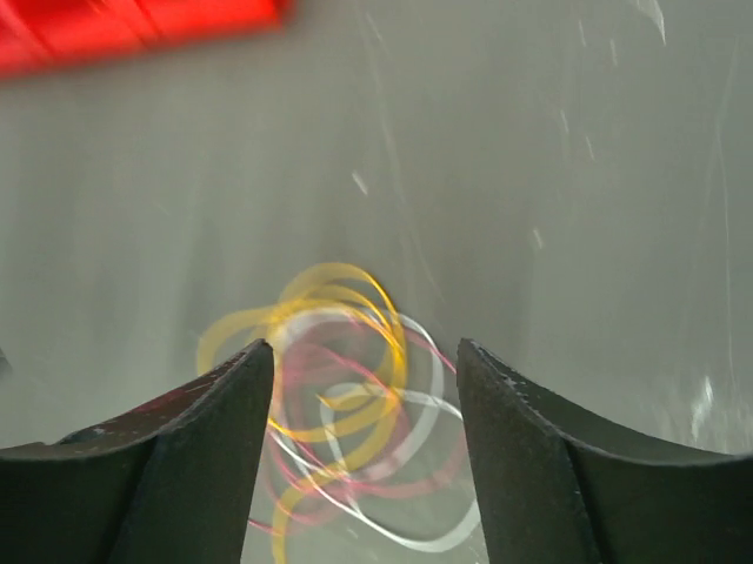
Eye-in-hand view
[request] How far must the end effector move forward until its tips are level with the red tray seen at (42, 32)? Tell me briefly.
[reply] About 0.341 meters.
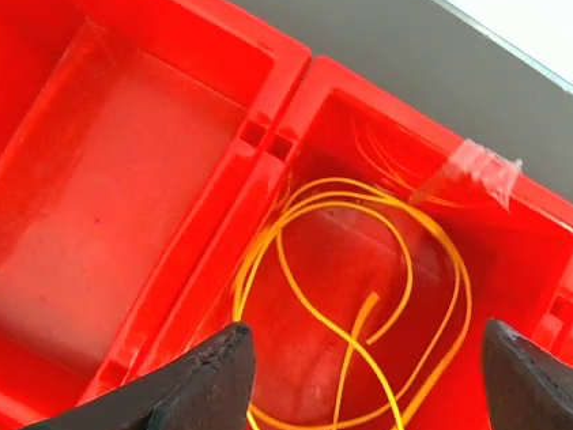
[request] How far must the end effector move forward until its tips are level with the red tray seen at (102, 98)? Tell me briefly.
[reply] About 0.131 meters.
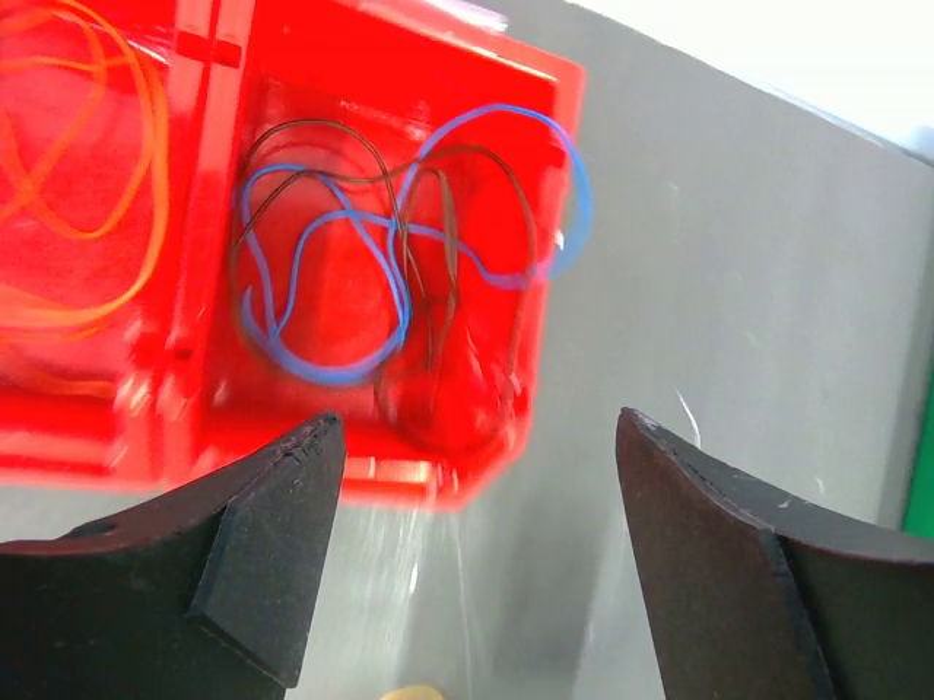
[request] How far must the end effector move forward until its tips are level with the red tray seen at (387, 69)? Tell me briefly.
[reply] About 0.142 meters.
